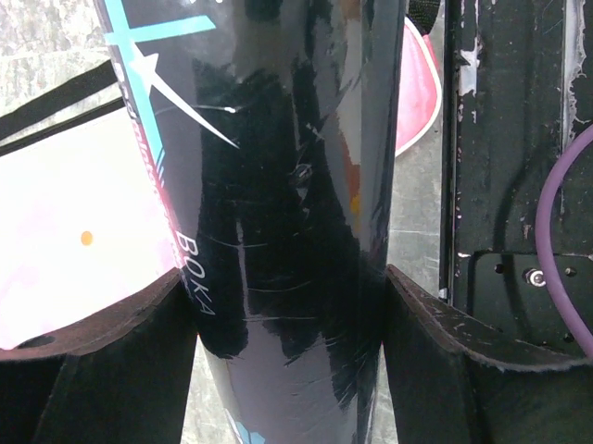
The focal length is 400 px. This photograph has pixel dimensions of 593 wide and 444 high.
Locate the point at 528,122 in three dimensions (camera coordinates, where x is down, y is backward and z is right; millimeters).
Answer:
(-63, -247, 147)

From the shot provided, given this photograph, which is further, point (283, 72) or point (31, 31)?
point (31, 31)

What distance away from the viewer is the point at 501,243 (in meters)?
0.25

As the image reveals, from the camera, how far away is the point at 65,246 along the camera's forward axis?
325 millimetres

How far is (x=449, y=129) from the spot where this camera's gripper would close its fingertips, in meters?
0.17

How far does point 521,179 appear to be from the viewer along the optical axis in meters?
0.25

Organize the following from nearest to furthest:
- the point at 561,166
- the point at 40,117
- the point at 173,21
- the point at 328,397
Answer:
1. the point at 173,21
2. the point at 328,397
3. the point at 561,166
4. the point at 40,117

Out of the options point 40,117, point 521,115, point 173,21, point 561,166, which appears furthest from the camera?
point 40,117

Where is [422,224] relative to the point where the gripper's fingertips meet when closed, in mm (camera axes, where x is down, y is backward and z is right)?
(-17, -117, 85)

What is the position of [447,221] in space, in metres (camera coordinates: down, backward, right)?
(0.000, -0.262, 0.100)

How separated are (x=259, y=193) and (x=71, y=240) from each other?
0.965 feet

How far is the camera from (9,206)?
1.116 feet

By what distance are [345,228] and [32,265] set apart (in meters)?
0.33

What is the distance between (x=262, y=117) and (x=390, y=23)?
0.106 ft

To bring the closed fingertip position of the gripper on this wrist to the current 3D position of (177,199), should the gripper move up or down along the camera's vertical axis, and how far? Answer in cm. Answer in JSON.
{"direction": "up", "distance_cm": 2.4}

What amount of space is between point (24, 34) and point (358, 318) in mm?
395

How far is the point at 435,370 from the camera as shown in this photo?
0.266 ft

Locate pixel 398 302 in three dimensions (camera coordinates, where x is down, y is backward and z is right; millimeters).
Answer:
(23, -113, 29)

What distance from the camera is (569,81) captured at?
23.8 cm

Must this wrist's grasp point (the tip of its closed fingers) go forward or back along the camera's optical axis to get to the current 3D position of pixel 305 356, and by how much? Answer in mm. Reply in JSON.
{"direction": "back", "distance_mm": 40}

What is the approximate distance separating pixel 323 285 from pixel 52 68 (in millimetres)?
355

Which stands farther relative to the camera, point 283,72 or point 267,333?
point 267,333

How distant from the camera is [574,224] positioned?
0.780 ft

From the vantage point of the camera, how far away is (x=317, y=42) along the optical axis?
2.82 inches

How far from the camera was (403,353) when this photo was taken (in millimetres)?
108

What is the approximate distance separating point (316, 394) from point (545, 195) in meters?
0.18

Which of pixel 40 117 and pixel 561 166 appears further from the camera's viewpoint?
pixel 40 117
